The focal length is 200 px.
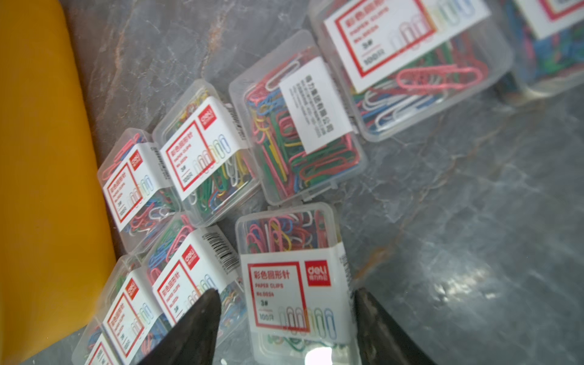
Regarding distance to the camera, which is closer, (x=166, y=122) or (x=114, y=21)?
(x=166, y=122)

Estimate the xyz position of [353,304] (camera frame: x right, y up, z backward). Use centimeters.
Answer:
(2.9, -5.0, -8.9)

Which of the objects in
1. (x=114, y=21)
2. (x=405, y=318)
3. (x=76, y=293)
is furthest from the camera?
(x=114, y=21)

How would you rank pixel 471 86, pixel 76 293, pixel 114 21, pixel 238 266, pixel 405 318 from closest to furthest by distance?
pixel 471 86, pixel 405 318, pixel 238 266, pixel 76 293, pixel 114 21

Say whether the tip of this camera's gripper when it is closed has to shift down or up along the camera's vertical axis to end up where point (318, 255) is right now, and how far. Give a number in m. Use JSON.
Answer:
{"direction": "up", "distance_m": 0.022}

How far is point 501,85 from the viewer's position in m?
0.081

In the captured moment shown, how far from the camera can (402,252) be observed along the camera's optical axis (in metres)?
0.099

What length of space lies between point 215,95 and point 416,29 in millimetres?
102

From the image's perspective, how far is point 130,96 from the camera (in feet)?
0.590

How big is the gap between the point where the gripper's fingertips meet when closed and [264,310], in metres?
0.012

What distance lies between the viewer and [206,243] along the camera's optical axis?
0.118 m

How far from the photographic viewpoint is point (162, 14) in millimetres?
166

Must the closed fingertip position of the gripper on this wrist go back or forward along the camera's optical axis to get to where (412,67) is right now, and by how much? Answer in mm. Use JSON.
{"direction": "back", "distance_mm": 17}

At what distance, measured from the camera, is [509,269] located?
0.085 metres

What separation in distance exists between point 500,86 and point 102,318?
0.865 ft

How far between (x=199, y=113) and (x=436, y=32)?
11.4 cm

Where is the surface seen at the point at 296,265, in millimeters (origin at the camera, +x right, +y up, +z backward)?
(5, -34, -89)

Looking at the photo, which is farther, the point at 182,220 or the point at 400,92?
the point at 182,220

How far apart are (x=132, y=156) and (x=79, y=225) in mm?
73

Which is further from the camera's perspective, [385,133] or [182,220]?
[182,220]

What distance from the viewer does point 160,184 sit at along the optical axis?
5.07 inches

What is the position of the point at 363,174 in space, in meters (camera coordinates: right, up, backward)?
(0.040, 0.004, -0.107)

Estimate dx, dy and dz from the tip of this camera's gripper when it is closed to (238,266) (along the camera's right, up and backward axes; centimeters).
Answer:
(-2.8, 0.4, -2.6)

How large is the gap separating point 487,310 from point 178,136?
17.3 centimetres

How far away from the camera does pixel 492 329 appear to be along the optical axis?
0.086 m

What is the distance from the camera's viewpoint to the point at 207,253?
11.5 centimetres

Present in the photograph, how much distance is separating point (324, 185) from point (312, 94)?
0.127ft
